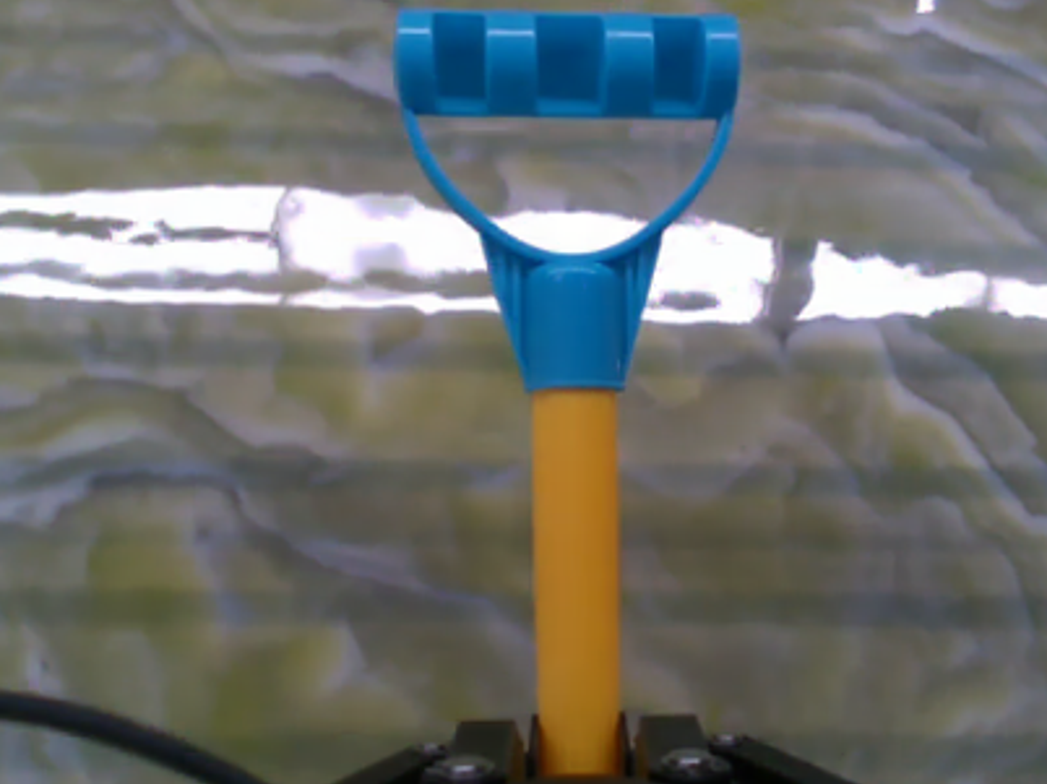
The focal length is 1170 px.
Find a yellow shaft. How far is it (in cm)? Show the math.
Position in the image: (576, 423)
Edge pixels: (534, 583), (617, 582)
Span in the image = sqrt((617 - 534)^2 + (583 - 582)^2) = 83 px
Physical span ≈ 1.1 cm
Depth = focal length * physical span / span in the image = 1170 * 1.1 / 83 = 15.5 cm
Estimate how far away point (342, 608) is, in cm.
33.4
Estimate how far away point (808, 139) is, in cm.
40.7
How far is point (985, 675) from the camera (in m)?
0.34
